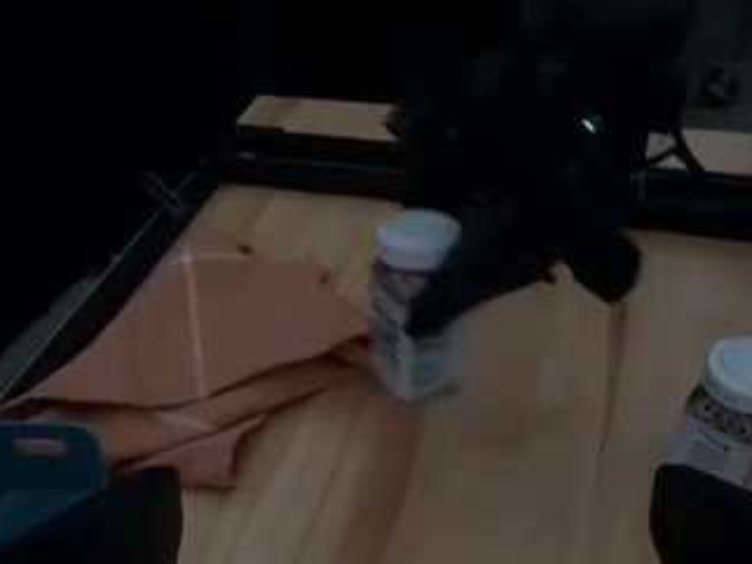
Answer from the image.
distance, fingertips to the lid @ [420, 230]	12 inches
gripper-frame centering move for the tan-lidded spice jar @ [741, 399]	Right 7 inches / down 3 inches
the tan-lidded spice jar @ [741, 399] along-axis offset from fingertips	10 inches
